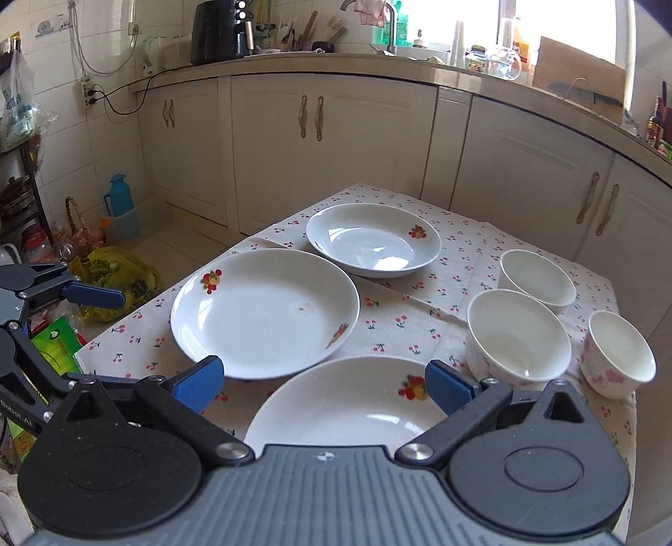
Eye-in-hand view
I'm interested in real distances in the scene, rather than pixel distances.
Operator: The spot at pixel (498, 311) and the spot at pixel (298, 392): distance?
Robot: Roughly 20 cm
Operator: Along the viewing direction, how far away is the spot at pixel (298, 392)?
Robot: Roughly 22 cm
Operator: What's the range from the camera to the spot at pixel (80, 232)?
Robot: Roughly 113 cm
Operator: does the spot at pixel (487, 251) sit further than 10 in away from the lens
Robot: Yes
